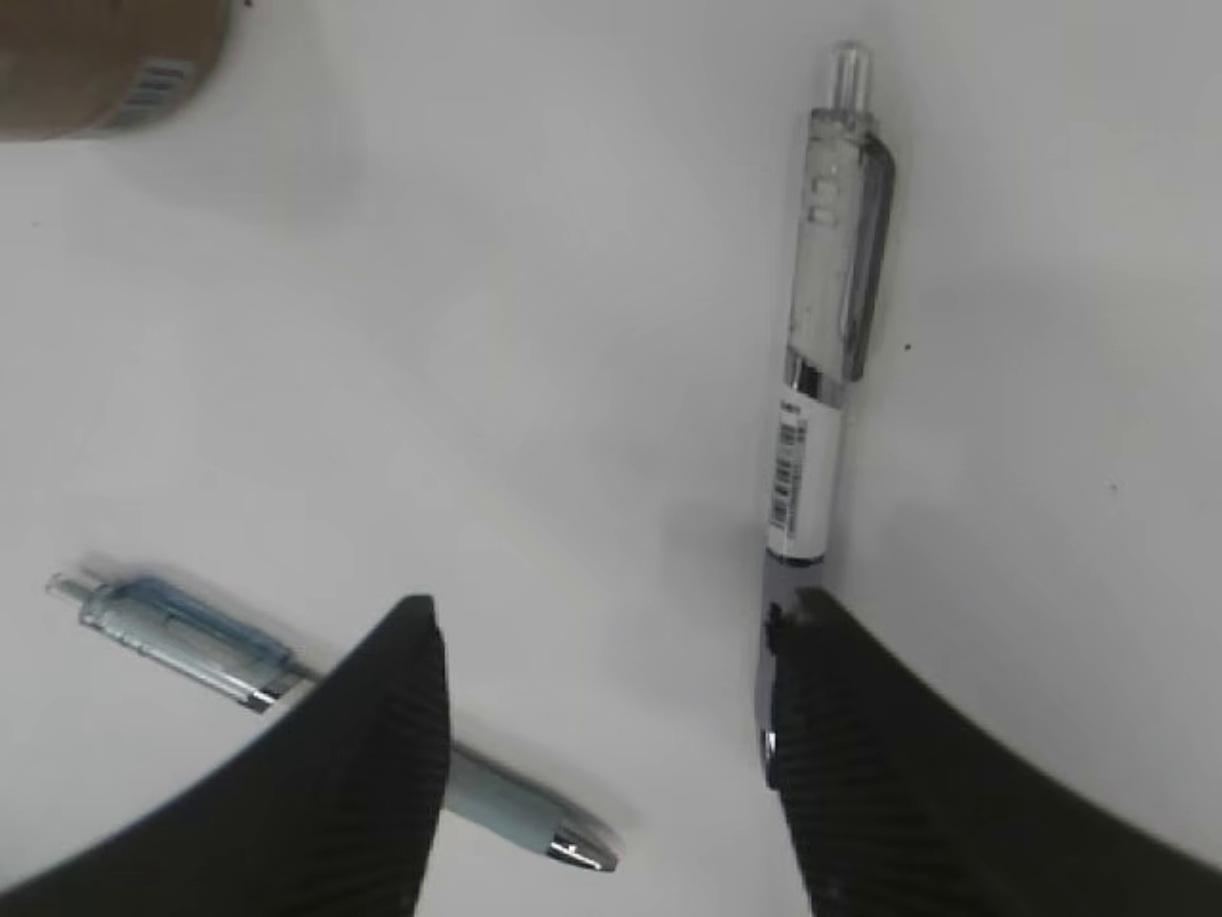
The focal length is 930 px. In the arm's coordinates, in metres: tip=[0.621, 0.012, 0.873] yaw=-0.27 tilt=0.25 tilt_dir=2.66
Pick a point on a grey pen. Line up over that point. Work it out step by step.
Grey pen: pixel (146, 616)
Where the gripper would land: (689, 415)
Error right in the picture ~ -0.125 m
Error up in the picture ~ -0.055 m
Picture right, in the arm's axes = (cos(yaw), sin(yaw)) = (cos(-0.27), sin(-0.27)) = (0.964, -0.267)
Picture up, in the arm's axes = (-sin(yaw), cos(yaw)) = (0.267, 0.964)
Move = error right * picture right + error up * picture up = -0.125 * (0.964, -0.267) + (-0.055) * (0.267, 0.964) = (-0.135, -0.020) m
Target = tip + move = (0.621, 0.012) + (-0.135, -0.020) = (0.486, -0.008) m
Distance to move = sqrt((-0.135)**2 + (-0.020)**2) = 0.136 m
Lined up before moving (within 0.02 m)? 0.136 >= 0.02, so no
